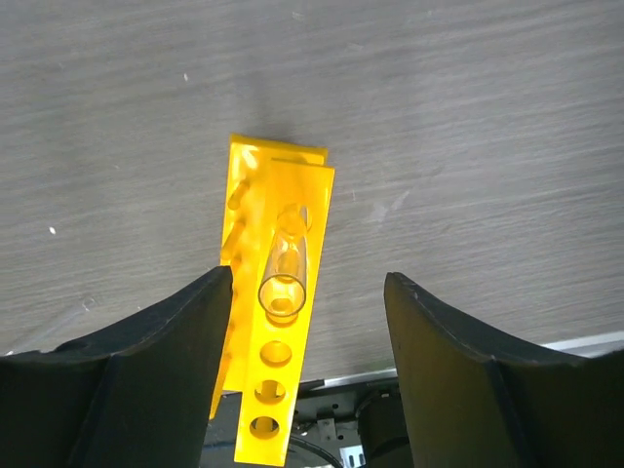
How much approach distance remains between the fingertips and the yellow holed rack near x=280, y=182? 0.085 meters
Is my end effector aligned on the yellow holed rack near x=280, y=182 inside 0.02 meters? no
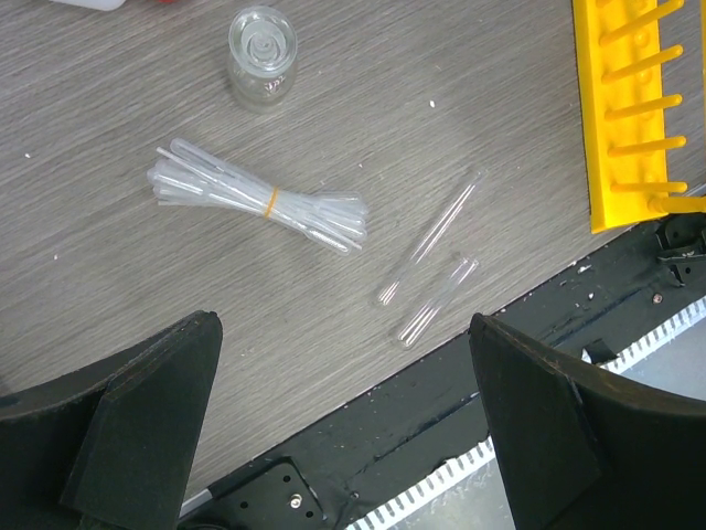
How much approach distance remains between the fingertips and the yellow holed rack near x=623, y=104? 0.273 meters
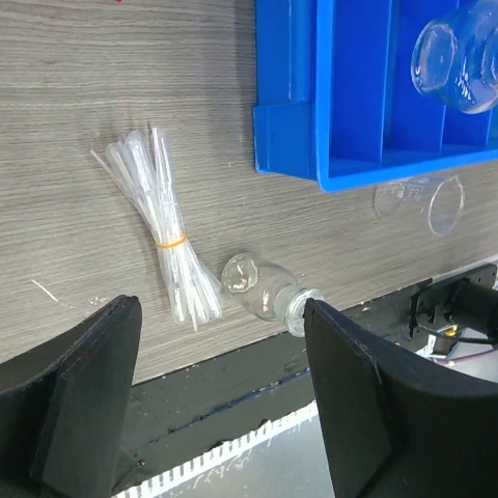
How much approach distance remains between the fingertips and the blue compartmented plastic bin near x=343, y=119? 0.235 meters
